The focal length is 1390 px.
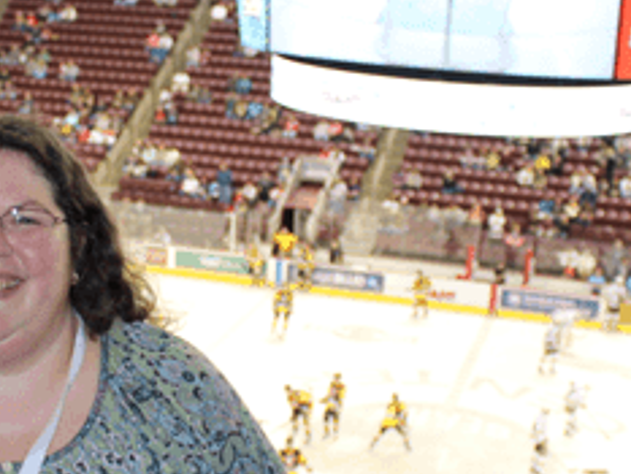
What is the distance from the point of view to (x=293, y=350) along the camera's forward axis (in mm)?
24666

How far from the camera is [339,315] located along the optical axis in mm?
27347

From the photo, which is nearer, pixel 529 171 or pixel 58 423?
pixel 58 423

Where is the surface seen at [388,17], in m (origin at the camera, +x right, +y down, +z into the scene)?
(0.93, -2.82, 18.00)

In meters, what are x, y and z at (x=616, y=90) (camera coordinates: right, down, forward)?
(4.17, -2.03, 19.67)

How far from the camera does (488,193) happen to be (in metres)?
31.6

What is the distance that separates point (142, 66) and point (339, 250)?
10790 mm

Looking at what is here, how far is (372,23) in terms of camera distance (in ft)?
59.6

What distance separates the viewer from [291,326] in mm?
26296

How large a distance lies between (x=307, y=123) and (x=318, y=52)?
15.6m

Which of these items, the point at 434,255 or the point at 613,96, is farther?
the point at 434,255

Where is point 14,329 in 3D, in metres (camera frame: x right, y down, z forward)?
(-0.53, 0.16, 2.42)

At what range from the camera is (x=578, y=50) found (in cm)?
1806

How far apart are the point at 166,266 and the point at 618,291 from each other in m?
9.45

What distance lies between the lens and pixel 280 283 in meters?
28.5

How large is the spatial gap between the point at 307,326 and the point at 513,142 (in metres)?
9.47

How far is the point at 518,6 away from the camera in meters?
17.6

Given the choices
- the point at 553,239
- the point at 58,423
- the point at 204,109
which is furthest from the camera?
the point at 204,109

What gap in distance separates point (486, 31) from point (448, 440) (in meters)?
6.52

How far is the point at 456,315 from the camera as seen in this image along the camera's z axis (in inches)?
1105

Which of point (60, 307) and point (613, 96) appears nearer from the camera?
point (60, 307)

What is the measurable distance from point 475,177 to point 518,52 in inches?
567

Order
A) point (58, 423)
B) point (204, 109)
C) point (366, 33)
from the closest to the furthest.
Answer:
point (58, 423), point (366, 33), point (204, 109)
